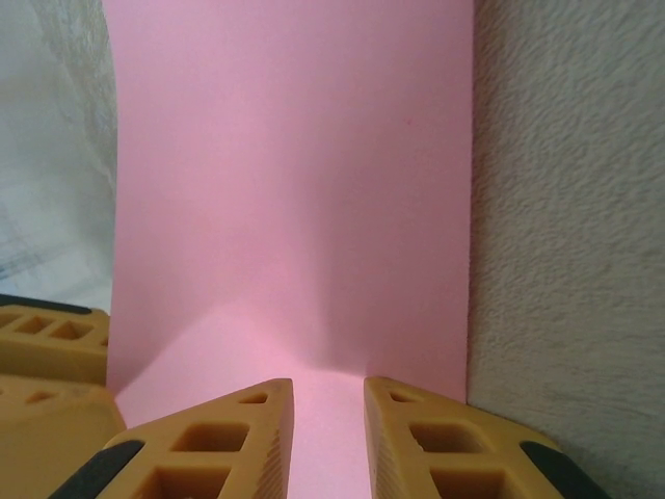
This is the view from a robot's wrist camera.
Of the spot at pixel (x=220, y=169) and the spot at pixel (x=150, y=190), nearest the camera position is the spot at pixel (x=220, y=169).
The 3D distance between the spot at pixel (x=183, y=61) and the spot at pixel (x=248, y=330) comes to 0.069m.
Comparing how far the spot at pixel (x=340, y=79) and the spot at pixel (x=183, y=61) are from the camera, the nearer is the spot at pixel (x=340, y=79).
The spot at pixel (x=248, y=330) has a depth from the camera of 0.115m.
The distance between the lens and the spot at pixel (x=19, y=228) is 0.320m.
The real-world distance between the spot at pixel (x=22, y=331) and the spot at pixel (x=220, y=169) is approximately 0.087m.
